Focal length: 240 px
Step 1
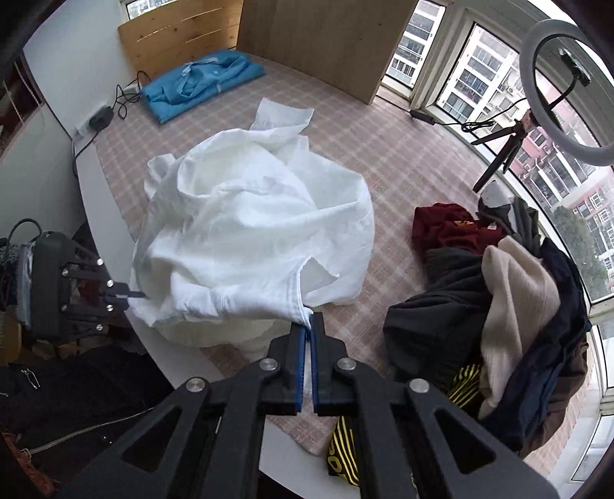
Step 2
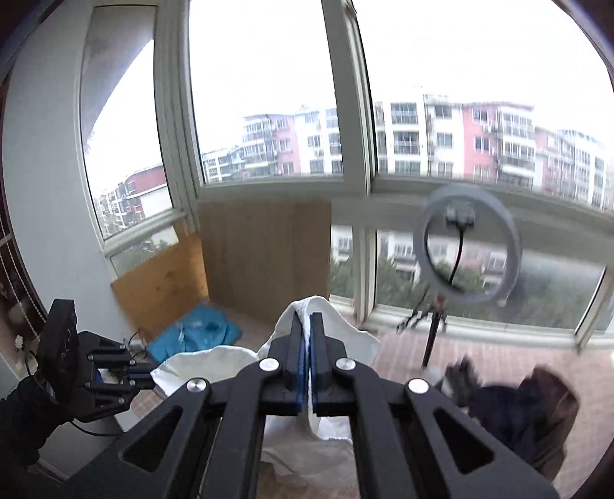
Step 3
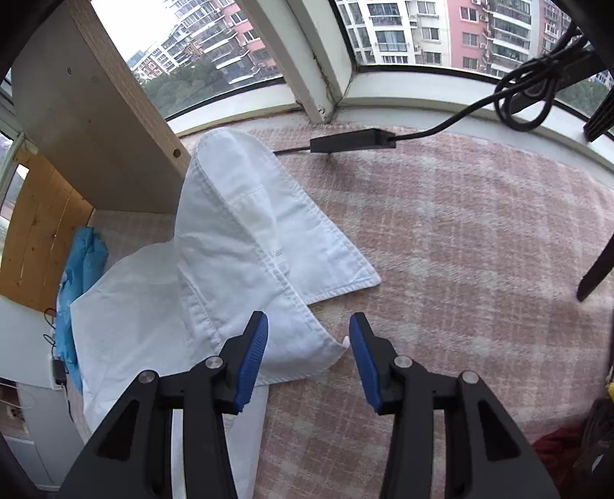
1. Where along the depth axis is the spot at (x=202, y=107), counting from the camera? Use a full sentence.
The depth of the spot at (x=202, y=107) is 28.3 cm.
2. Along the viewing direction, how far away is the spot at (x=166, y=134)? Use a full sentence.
The camera depth at the spot at (x=166, y=134) is 13.3 cm.
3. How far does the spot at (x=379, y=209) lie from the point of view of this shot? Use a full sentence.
The spot at (x=379, y=209) sits 15.6 cm from the camera.
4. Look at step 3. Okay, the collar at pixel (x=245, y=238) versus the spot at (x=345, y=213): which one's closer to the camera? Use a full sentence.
In the comparison between the collar at pixel (x=245, y=238) and the spot at (x=345, y=213), the closer to the camera is the collar at pixel (x=245, y=238).
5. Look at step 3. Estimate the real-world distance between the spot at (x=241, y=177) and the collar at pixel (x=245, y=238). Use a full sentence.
Going straight from the spot at (x=241, y=177) to the collar at pixel (x=245, y=238) covers 4.0 cm.
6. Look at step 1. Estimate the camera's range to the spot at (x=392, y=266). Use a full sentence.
Measured from the camera, the spot at (x=392, y=266) is 33.0 cm away.
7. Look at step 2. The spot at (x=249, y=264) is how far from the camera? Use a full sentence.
The depth of the spot at (x=249, y=264) is 80.7 cm.
